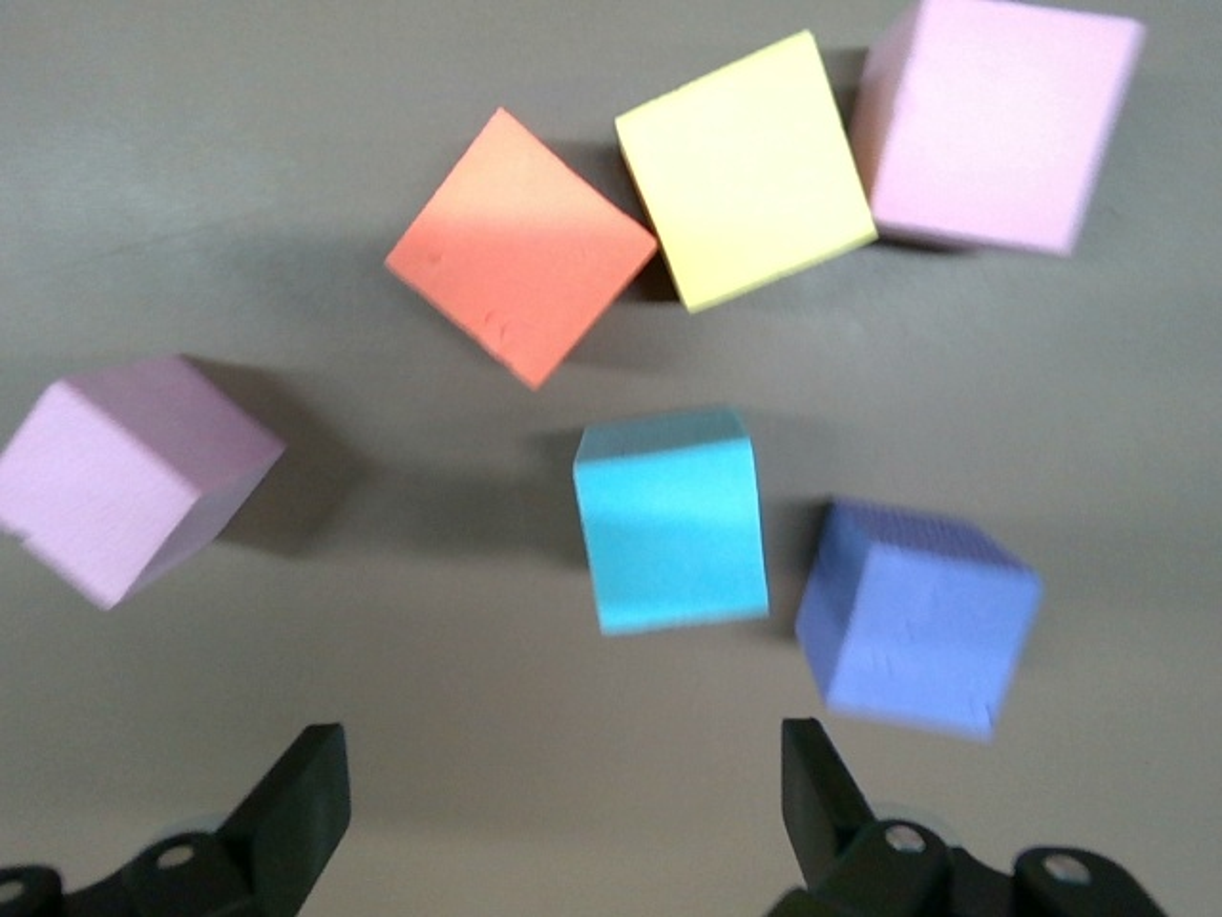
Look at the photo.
Question: If I put my fingers on the right side of the orange block located at (516, 249), from the camera's view, are they between the orange block located at (516, 249) and the pink block located at (128, 467)?
Answer: no

Question: Seen from the camera, is the motion left or right when the hand shifts sideways from where the pink block located at (128, 467) is to where the blue block located at (669, 491) is?
Answer: right

Question: Putting the yellow block located at (739, 161) and the orange block located at (516, 249) in a lunchbox without changing their sideways order in the image, on which side does the yellow block located at (739, 161) end up: right or left?
Answer: right

